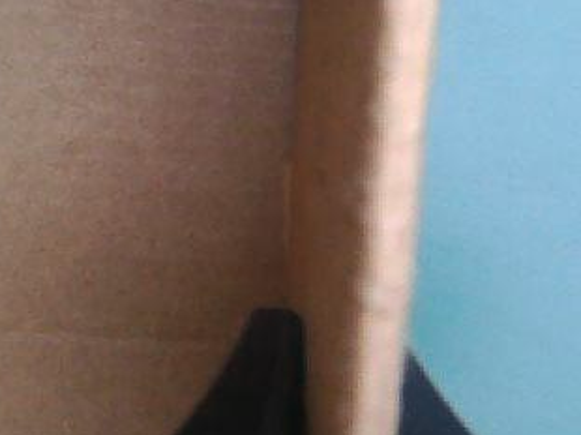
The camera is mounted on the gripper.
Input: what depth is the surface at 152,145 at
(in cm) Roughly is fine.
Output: 14
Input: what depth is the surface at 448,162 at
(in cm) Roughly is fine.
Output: 18
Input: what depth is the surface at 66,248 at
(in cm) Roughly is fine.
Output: 14
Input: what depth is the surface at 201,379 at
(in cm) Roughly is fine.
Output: 15
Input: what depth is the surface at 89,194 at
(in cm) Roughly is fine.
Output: 14
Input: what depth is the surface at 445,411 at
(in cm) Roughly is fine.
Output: 10
